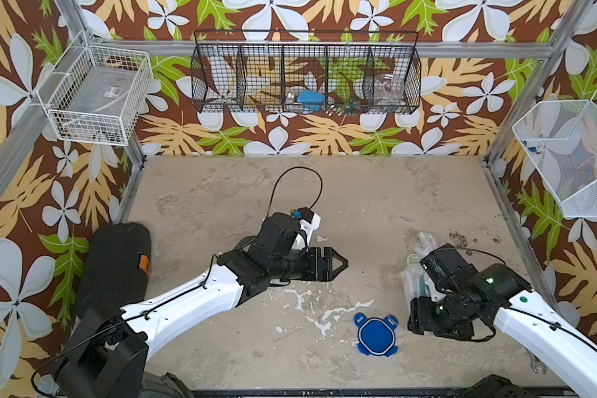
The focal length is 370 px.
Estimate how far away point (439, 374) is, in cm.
82.2
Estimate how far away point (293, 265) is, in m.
0.700
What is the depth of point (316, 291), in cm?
93.9
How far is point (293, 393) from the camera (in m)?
0.810
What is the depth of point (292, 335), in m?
0.872
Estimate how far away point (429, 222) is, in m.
1.072
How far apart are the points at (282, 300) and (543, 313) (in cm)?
57.3
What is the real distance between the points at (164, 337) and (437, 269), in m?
0.450
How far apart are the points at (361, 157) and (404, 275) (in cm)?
51.5
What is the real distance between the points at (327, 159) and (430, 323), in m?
0.671
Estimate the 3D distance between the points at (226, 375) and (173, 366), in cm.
12.2
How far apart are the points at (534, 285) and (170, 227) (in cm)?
100.2
